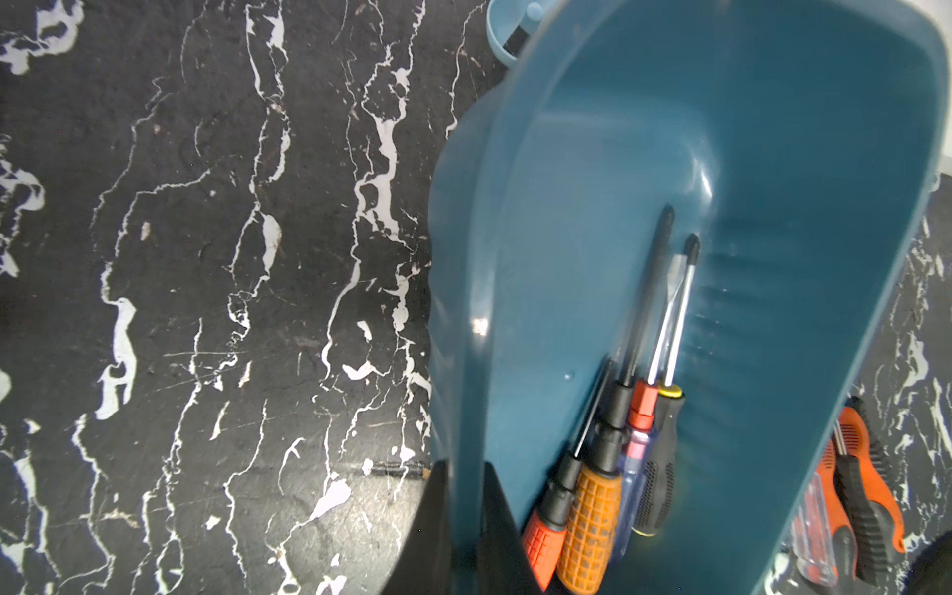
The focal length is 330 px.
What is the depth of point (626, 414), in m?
0.176
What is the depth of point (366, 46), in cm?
18.0
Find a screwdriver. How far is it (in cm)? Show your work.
Pixel: (656, 480)
Endpoints: (649, 536), (692, 233)
Apparent size = √((692 - 649)² + (536 - 233)²) = 306 px
Physical size ≈ 15.5 cm
Distance = focal length · physical size / apparent size = 330 · 15.5 / 306 = 16.7 cm
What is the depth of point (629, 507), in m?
0.182
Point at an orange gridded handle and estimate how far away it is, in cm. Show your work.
Pixel: (593, 517)
Endpoints: (566, 526), (614, 537)
Apparent size = √((614 - 566)² + (537 - 526)²) = 49 px
Physical size ≈ 2.4 cm
Distance = focal length · physical size / apparent size = 330 · 2.4 / 49 = 16.2 cm
